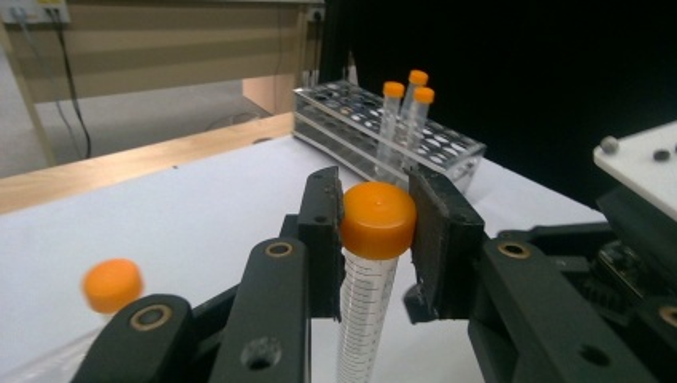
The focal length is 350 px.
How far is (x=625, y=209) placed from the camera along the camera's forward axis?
0.127m

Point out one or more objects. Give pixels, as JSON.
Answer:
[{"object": "orange-capped clear plastic tube", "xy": [374, 240]}]

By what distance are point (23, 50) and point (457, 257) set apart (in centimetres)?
154.1

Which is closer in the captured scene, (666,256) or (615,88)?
(666,256)

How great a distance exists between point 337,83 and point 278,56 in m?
1.291

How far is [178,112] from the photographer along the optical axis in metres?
2.023

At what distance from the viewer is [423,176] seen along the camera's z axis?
10.3 cm

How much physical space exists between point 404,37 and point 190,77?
908mm

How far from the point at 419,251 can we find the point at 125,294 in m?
0.120

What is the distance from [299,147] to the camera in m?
0.499

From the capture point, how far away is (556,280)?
6.2 cm

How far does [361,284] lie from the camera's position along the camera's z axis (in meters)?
0.109

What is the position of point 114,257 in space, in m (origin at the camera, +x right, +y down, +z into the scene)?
(-0.194, 0.057, 0.299)

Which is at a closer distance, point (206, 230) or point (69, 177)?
point (206, 230)

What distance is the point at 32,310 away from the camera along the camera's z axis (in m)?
0.250

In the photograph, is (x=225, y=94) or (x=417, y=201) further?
(x=225, y=94)

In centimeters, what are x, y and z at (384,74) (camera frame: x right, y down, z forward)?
(18.8, -48.2, 141.9)

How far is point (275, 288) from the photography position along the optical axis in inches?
2.40
